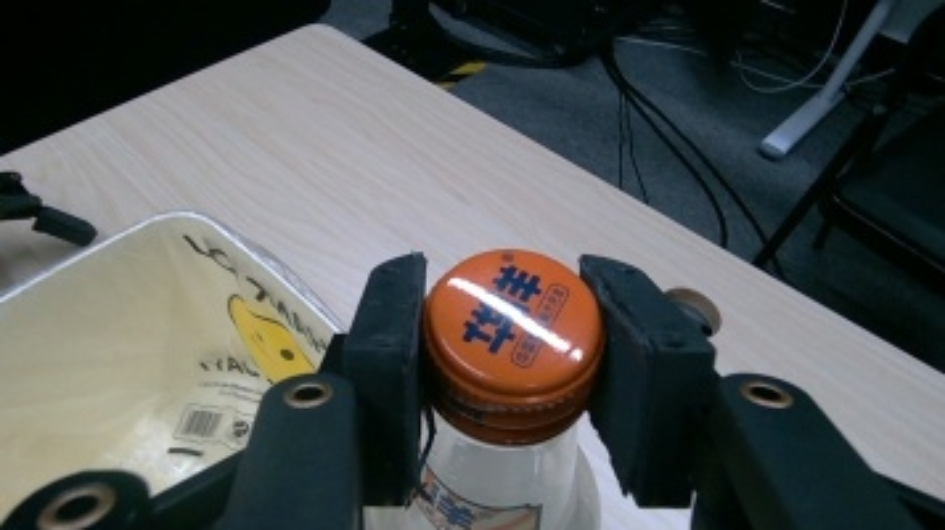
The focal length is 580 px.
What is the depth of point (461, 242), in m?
0.487
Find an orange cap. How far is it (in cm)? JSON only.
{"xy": [512, 311], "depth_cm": 8.7}
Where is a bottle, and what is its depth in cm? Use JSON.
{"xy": [501, 515], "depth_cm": 9.7}
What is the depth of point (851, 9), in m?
1.794
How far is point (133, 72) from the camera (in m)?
1.230
